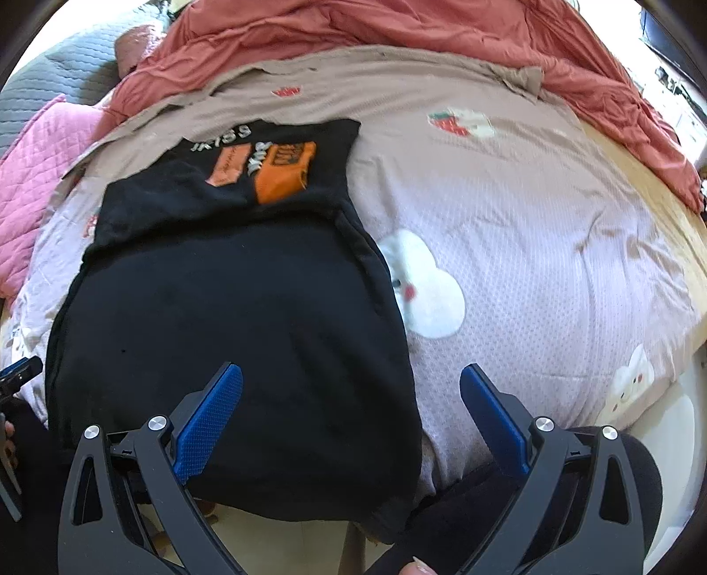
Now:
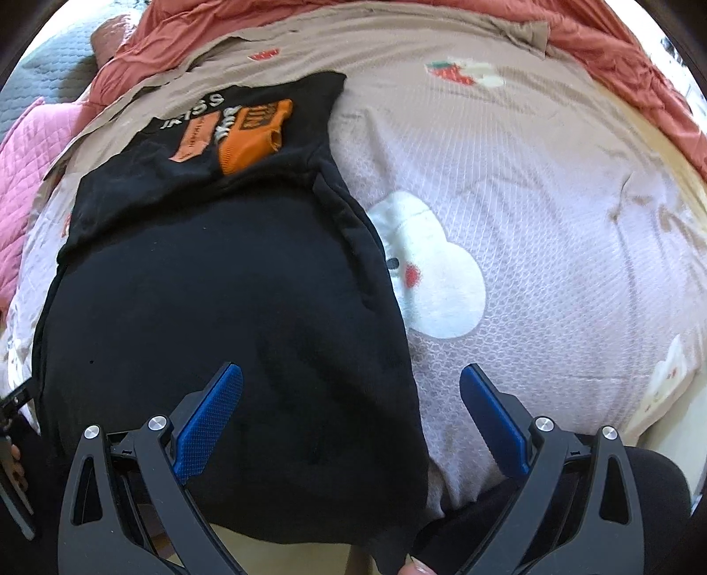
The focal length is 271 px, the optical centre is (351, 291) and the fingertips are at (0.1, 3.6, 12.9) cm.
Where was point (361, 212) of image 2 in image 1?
[373, 243]
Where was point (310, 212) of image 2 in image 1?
[333, 241]
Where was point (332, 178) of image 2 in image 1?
[351, 216]
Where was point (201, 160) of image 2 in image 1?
[235, 187]
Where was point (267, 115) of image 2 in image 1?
[295, 154]
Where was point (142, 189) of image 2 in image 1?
[179, 205]
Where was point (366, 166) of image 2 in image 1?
[376, 207]
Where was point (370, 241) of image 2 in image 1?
[380, 266]
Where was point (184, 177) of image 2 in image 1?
[221, 201]
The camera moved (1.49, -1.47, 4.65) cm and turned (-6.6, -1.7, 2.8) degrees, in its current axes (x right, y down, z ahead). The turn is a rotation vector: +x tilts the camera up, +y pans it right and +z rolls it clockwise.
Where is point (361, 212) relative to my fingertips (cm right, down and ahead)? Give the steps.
In image 1: (373, 243)
Lens distortion: small
Without the rotation = (373, 243) rotated by (6.6, 1.7, -2.8) degrees = (379, 209)
Parallax in x = 379 - 361 = 18 px
Pixels from centre = 379 - 351 = 28 px
Depth = (focal length * move right - pixels from centre * move ahead) / parallax = (271 * 1.49 - 28 * 4.65) / 18 = (403.79 - 130.2) / 18 = 273.59 / 18 = 15.2 cm
Right of the camera ≈ 0.6 cm
Down from the camera ≈ -4.6 cm
From the fingertips = (right, down, depth) - fingertips = (0.6, -4.6, 15.2) - (0.1, 3.6, 12.9) = (0.5, -8.2, 2.3) cm
If I closed now, would that point be between the fingertips? no
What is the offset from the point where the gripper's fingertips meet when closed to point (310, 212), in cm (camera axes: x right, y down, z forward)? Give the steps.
In image 1: (333, 241)
Lens distortion: small
Without the rotation = (333, 241) rotated by (6.6, 1.7, -2.8) degrees = (337, 209)
Parallax in x = 337 - 310 = 27 px
Pixels from centre = 337 - 351 = -14 px
Depth = (focal length * move right - pixels from centre * move ahead) / parallax = (271 * 1.49 - (-14) * 4.65) / 27 = (403.79 - (-65.1)) / 27 = 468.89 / 27 = 17.4 cm
Right of the camera ≈ -2.7 cm
Down from the camera ≈ -5.3 cm
From the fingertips = (right, down, depth) - fingertips = (-2.7, -5.3, 17.4) - (0.1, 3.6, 12.9) = (-2.8, -8.9, 4.5) cm
If I closed now, would that point be between the fingertips? no
